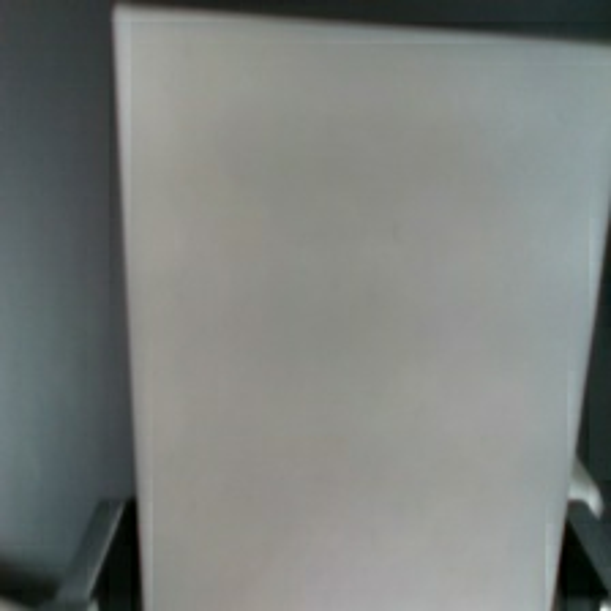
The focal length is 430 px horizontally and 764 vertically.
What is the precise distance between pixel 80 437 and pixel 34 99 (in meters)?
0.103

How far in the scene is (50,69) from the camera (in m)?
0.204

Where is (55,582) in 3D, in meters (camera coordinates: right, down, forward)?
(-0.152, 0.095, 0.258)

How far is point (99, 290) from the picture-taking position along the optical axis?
0.225 metres

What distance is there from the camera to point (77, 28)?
7.90 inches

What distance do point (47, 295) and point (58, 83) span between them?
0.205 feet

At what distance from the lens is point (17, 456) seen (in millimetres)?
242

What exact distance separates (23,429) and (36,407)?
12 millimetres

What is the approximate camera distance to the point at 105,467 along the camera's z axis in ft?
0.804

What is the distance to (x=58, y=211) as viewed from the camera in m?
0.217

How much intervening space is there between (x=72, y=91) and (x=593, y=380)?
0.285 m

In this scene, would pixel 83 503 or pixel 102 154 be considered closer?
pixel 102 154

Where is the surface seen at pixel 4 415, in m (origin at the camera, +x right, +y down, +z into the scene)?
(-0.168, 0.036, 0.237)

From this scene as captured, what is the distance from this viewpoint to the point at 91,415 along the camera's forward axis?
0.782ft

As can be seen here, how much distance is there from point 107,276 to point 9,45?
0.074 meters

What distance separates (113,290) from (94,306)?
0.46 inches

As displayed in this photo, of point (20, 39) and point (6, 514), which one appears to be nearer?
point (20, 39)

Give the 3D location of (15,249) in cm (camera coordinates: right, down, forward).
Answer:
(-15.0, -1.5, 22.0)

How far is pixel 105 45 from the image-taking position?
202mm

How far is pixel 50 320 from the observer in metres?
0.228

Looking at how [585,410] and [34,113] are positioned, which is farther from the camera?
[585,410]
